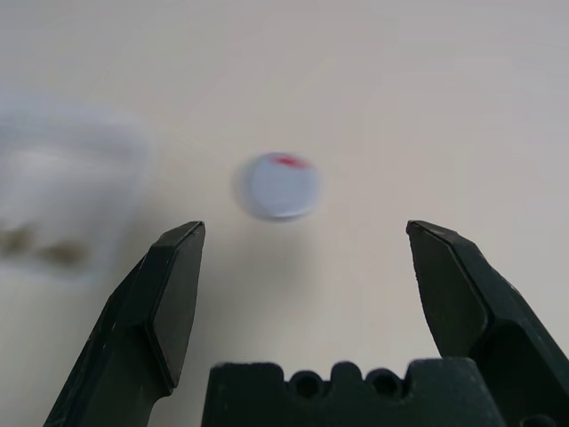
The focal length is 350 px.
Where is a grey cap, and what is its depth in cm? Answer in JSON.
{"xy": [281, 189], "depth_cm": 23.3}
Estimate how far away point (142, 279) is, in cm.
9.2
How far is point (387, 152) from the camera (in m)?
0.25
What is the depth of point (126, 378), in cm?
7.8
